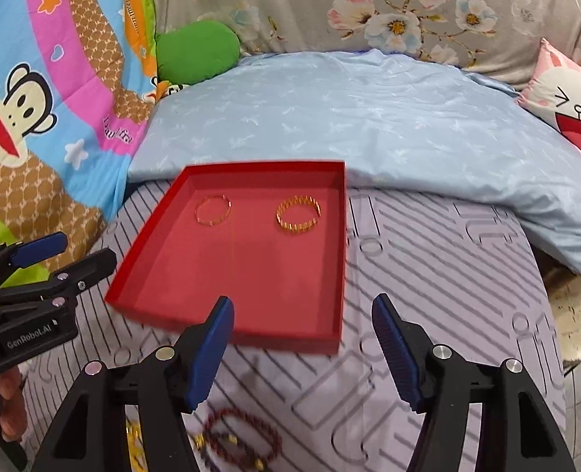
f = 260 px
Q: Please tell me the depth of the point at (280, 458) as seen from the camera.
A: Maybe 15.9cm.
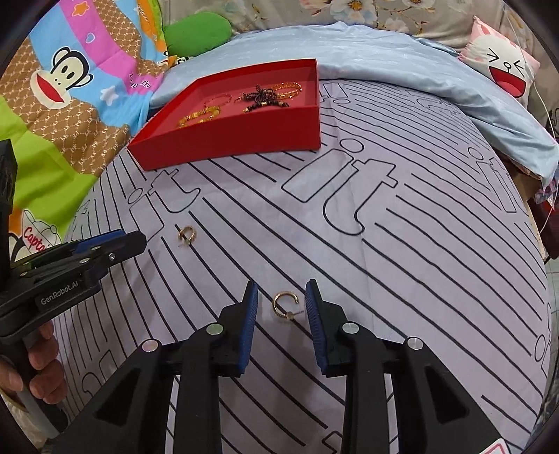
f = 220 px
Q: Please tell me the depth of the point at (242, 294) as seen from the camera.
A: Maybe 14.4cm.
